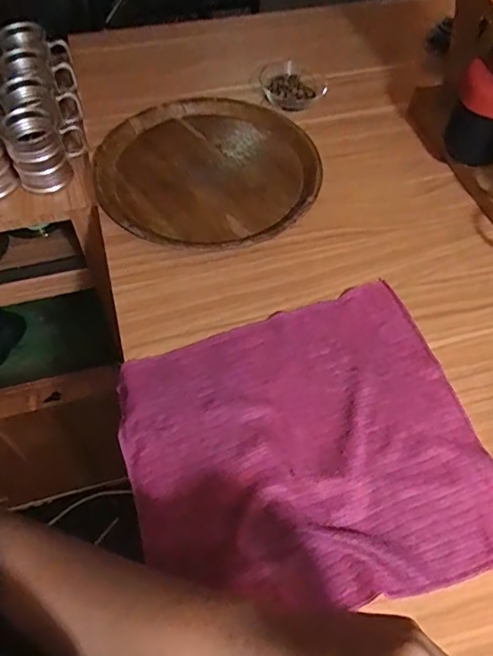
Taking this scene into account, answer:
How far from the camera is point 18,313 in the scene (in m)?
1.060

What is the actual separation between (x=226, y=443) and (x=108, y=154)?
44.0cm

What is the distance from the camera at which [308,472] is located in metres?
0.476

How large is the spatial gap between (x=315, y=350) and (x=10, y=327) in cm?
77.5

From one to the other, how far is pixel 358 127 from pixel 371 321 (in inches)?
12.86

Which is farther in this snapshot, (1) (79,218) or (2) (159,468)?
(1) (79,218)

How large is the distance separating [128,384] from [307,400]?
0.597ft

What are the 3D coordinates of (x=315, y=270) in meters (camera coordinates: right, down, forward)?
(0.080, -0.067, 0.603)

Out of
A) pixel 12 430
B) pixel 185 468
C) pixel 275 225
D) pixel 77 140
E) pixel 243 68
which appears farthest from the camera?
pixel 12 430

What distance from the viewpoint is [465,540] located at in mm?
451

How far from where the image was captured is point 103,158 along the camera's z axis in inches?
27.61

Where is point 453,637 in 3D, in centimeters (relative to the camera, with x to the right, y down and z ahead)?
(16.3, 24.4, 40.9)

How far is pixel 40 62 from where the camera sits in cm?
73.8

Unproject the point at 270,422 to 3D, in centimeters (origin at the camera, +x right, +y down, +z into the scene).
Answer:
(2.4, 9.2, 50.4)

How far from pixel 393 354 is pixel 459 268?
0.158 meters

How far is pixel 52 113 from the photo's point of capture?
672 millimetres

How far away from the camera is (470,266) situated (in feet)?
2.030

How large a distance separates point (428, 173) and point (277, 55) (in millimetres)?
294

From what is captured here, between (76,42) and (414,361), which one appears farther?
(76,42)

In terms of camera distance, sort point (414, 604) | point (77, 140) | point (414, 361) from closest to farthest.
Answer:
point (414, 604)
point (414, 361)
point (77, 140)

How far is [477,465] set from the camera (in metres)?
0.484

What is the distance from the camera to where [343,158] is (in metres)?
0.697
